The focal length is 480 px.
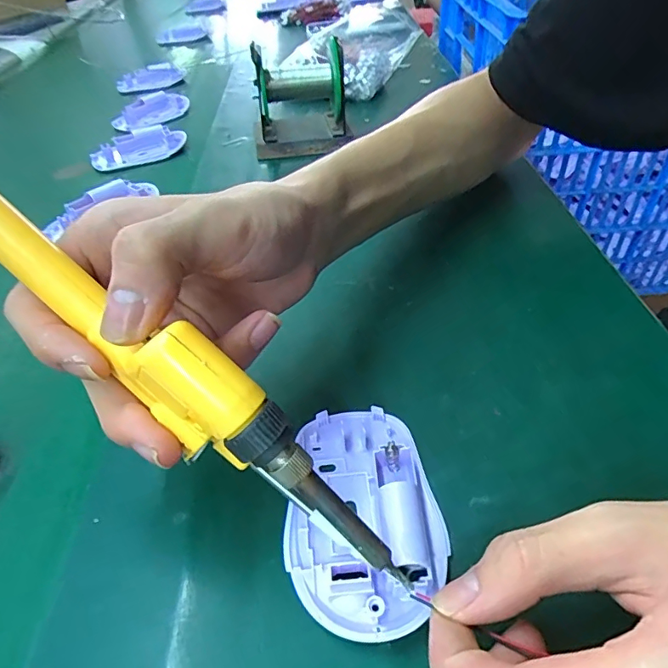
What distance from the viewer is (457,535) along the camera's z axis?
19.2cm

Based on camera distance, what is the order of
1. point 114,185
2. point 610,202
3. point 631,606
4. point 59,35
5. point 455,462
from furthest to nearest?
point 59,35
point 610,202
point 114,185
point 455,462
point 631,606

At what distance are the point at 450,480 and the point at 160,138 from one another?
0.456 meters

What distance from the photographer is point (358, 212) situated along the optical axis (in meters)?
0.248

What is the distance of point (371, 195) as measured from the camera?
0.839ft

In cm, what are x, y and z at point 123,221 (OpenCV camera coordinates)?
(-7.6, -4.1, 17.5)

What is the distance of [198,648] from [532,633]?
112 millimetres

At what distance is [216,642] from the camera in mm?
172

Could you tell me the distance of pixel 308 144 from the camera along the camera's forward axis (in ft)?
1.505

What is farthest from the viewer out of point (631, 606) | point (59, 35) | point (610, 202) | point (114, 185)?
point (59, 35)

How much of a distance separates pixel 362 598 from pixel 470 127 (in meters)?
0.290

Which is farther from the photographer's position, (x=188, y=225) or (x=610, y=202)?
(x=610, y=202)

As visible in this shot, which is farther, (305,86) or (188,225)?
(305,86)

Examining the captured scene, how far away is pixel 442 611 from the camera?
153 mm

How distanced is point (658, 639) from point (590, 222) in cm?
68.3

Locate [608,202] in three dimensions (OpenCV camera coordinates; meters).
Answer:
(0.376, -0.180, 0.665)

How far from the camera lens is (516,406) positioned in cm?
23.8

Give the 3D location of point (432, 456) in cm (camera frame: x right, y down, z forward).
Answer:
(4.4, 5.6, 21.9)

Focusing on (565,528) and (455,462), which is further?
(455,462)

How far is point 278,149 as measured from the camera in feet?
1.491

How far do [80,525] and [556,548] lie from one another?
185 mm

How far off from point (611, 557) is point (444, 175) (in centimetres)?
23.7

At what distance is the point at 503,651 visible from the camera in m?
0.146
